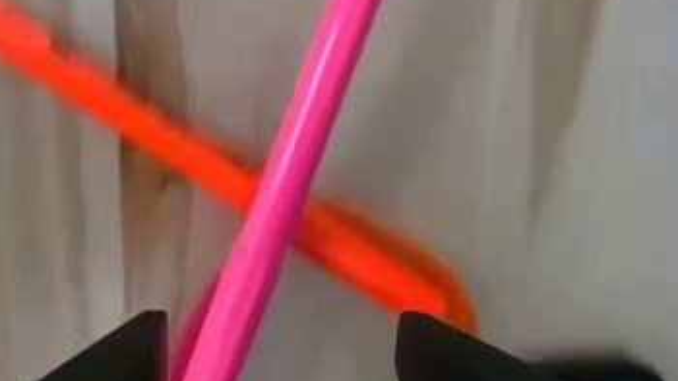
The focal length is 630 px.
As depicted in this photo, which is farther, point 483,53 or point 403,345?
point 483,53

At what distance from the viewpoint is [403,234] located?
0.154 meters

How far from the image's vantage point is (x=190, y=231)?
133 mm

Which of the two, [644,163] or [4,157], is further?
[644,163]

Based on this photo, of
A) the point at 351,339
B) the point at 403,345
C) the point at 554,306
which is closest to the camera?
the point at 403,345

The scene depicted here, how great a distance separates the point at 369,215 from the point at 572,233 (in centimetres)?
5.8

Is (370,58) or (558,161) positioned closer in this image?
(370,58)

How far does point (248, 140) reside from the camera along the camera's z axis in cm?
13.6

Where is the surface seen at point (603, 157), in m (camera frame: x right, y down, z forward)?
(0.066, -0.008, 0.173)

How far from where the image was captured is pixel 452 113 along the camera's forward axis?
0.154m

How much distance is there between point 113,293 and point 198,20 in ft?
0.198

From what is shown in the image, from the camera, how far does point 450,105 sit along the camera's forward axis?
0.154 meters

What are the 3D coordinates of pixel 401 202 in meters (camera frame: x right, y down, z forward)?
(0.014, 0.003, 0.153)

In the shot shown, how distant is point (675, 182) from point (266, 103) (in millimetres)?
115

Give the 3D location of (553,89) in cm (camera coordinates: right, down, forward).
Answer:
(5.1, -2.4, 16.4)

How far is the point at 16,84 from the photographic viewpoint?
0.380 ft

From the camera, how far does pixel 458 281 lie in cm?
15.9

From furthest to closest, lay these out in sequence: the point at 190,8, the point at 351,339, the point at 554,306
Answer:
the point at 554,306 > the point at 351,339 > the point at 190,8

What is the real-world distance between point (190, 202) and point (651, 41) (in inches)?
4.81

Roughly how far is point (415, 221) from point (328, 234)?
2.9 centimetres

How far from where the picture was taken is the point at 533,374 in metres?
0.084

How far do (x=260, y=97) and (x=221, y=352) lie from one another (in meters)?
0.055

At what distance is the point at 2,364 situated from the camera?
121 mm
